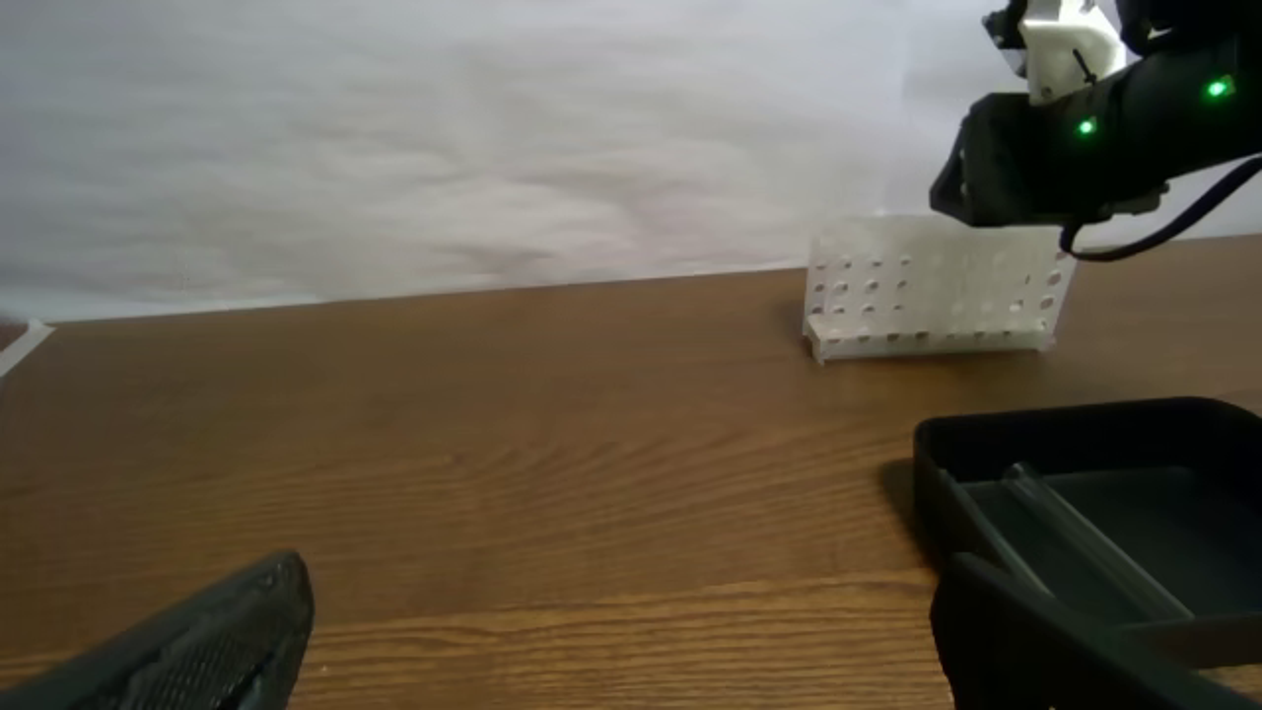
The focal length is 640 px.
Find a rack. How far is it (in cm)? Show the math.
Position in the image: (937, 296)
Edge pixels: (804, 292), (1074, 276)
Size in pixels = sqrt((1074 - 804)^2 + (292 - 276)^2) = 270 px
Actual size: about 18.8 cm
Distance = focal length * actual size / size in pixels = 640 * 18.8 / 270 = 44.6 cm
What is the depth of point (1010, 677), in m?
0.078
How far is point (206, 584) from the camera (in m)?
0.330
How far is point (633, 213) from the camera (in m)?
0.604
